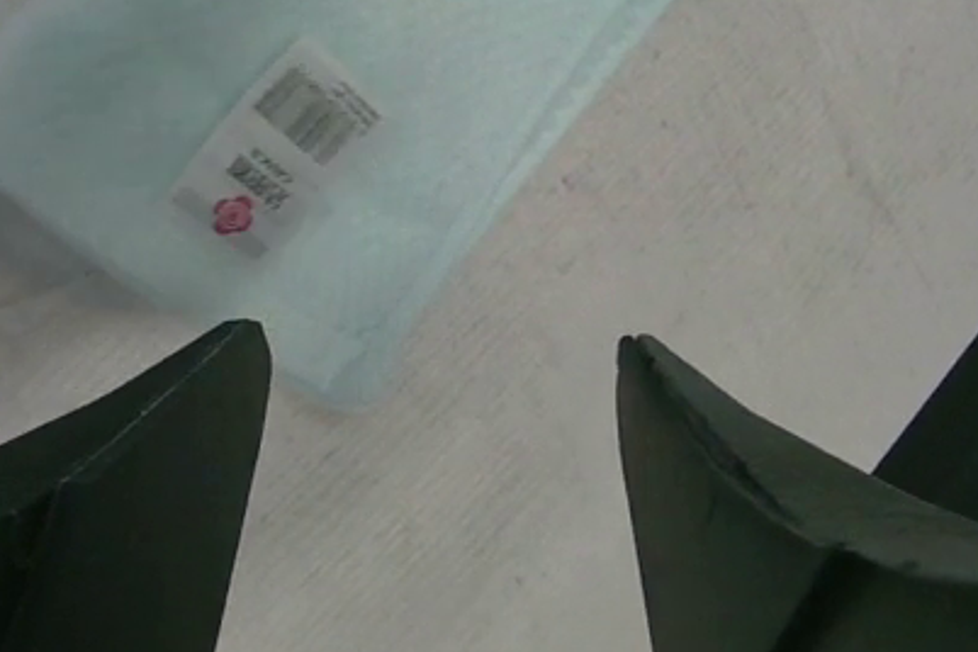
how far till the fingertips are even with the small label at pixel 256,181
2.4 inches
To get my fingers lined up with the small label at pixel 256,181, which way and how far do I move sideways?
1.7 inches left
